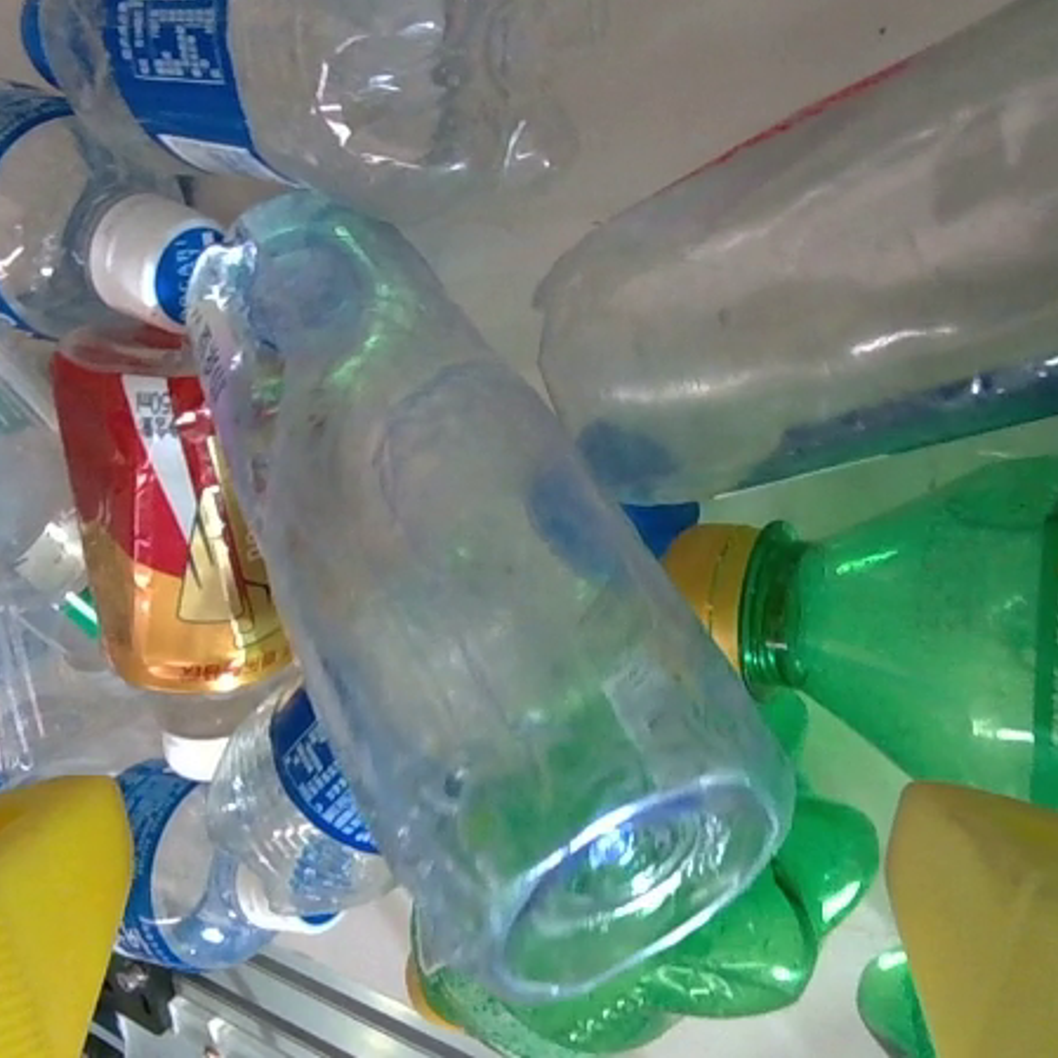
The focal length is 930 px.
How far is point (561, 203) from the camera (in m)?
0.199
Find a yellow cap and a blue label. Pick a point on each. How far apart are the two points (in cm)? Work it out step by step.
Yellow cap: at (708, 557), depth: about 15.8 cm
Blue label: at (309, 776), depth: about 21.0 cm
Offset in the image plane: about 9.5 cm
Depth offset = 21.0 - 15.8 = 5.2 cm
Distance = sqrt(offset in the image plane^2 + depth offset^2) = sqrt(9.5^2 + 5.2^2) = 10.8 cm
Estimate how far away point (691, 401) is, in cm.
14.3
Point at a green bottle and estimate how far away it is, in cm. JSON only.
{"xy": [1033, 632], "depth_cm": 11.5}
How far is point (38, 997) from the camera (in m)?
0.078
